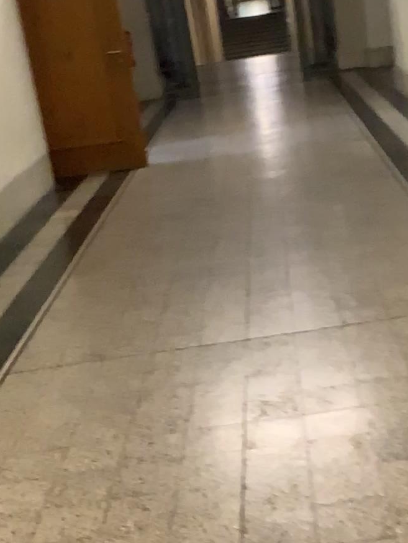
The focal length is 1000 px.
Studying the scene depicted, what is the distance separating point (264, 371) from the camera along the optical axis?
3741 millimetres

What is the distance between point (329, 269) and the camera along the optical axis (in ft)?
15.8

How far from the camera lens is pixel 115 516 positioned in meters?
2.88

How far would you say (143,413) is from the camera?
3.55m

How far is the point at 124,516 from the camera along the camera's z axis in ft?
9.41

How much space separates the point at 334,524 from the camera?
104 inches
